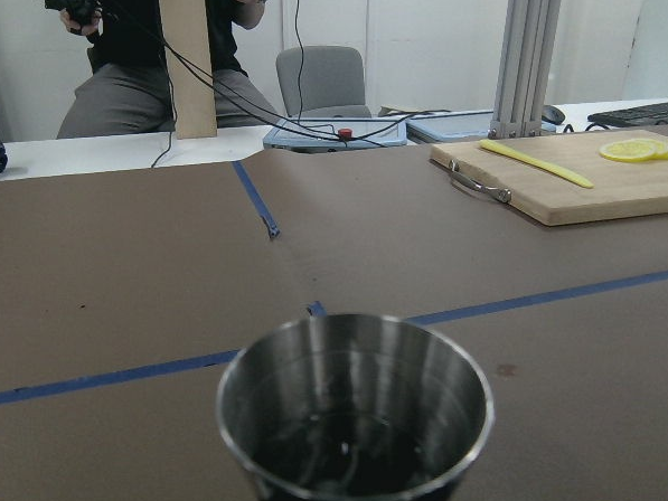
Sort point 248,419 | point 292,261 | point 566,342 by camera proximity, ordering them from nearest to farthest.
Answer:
point 248,419 < point 566,342 < point 292,261

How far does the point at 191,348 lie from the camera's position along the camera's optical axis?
30.0cm

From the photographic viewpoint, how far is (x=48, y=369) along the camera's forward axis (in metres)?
0.28

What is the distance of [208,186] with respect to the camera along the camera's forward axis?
563mm

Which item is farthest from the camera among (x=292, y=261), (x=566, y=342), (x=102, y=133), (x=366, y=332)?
(x=102, y=133)

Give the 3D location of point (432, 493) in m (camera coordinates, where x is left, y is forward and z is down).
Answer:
(-0.028, 0.148, 0.069)

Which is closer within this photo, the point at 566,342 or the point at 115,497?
the point at 115,497

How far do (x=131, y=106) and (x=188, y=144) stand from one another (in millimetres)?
336

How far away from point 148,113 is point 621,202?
1.26 metres

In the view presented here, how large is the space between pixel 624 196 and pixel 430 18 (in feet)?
7.92

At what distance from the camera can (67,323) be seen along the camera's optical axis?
12.70 inches

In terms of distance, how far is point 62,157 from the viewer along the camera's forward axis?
3.490ft

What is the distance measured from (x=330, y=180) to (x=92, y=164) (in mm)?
643

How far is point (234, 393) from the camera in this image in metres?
0.18

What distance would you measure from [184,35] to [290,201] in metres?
0.79

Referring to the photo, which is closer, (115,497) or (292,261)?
(115,497)

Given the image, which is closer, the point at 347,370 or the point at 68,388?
the point at 347,370

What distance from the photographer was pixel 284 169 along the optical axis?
616 mm

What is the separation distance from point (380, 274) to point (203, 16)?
0.96 m

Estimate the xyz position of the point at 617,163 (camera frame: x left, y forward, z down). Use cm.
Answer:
(-31.1, 57.5, -9.5)

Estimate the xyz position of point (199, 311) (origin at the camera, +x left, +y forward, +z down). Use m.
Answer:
(0.087, 0.336, 0.040)

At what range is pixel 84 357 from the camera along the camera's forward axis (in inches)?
11.50

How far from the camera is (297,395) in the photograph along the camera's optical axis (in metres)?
0.21
